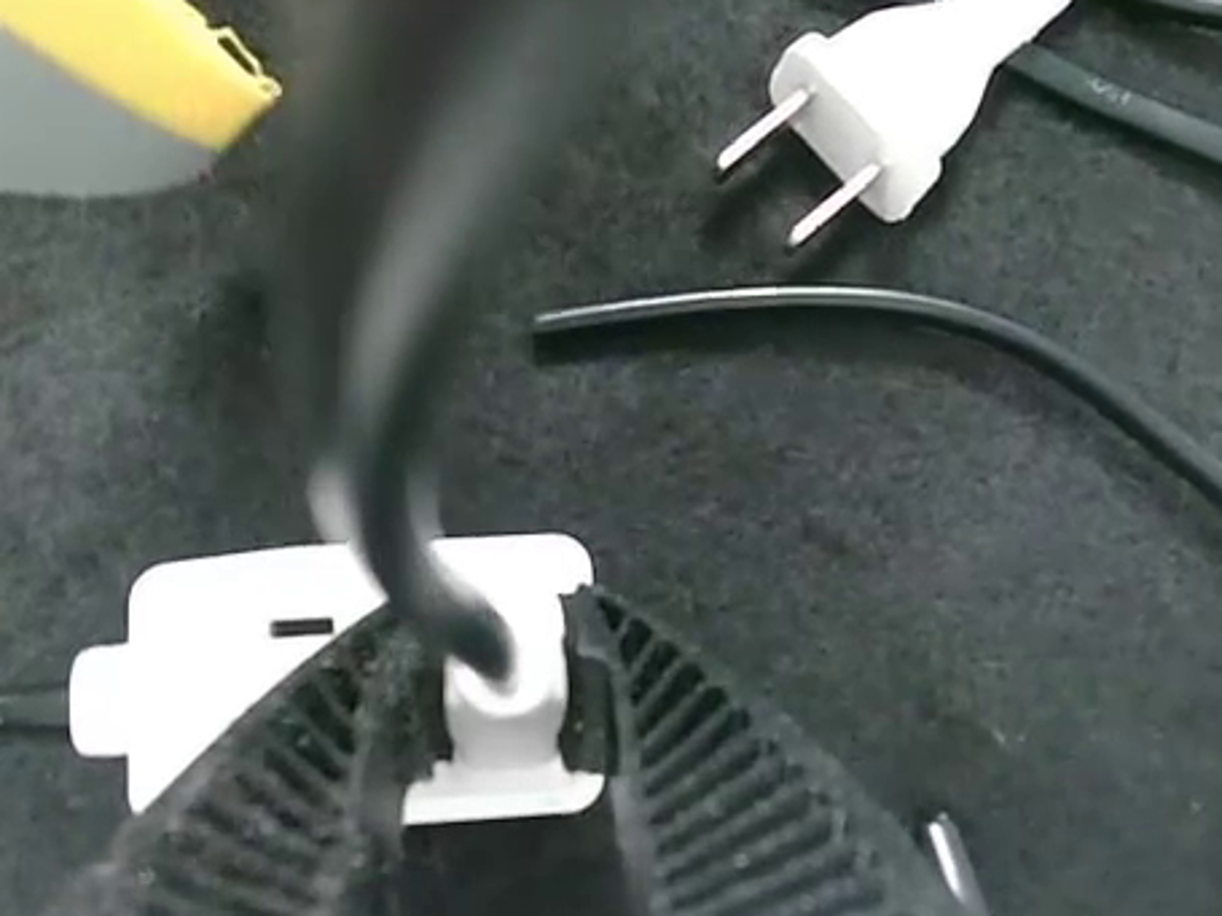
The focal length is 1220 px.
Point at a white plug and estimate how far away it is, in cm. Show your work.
Location: (882, 95)
Endpoints: (835, 34), (965, 130)
Size in pixels = √((965 − 835)² + (130 − 34)²) = 162 px
Real size ≈ 1.9 cm
Distance from the camera = focal length × real size ÷ size in pixels = 1220 × 1.9 ÷ 162 = 14.3 cm
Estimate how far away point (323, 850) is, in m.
0.093
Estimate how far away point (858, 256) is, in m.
0.155
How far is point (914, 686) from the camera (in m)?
0.147
